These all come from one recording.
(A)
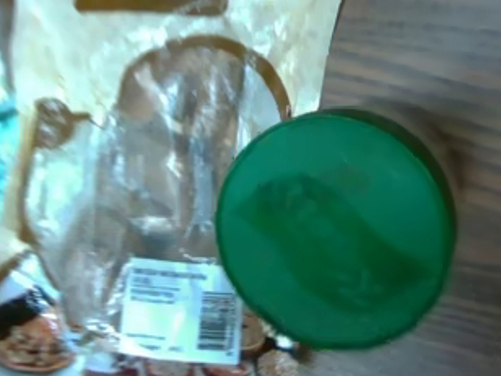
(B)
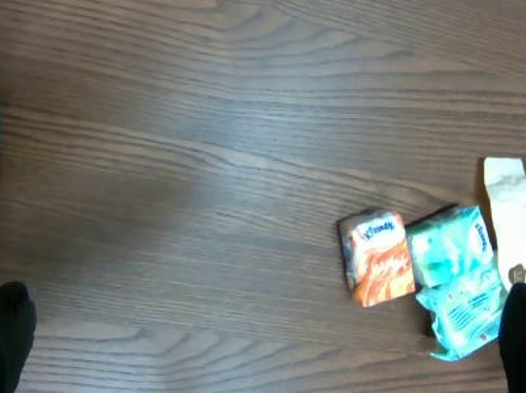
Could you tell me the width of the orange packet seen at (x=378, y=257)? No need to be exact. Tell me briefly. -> Close to 57 millimetres.
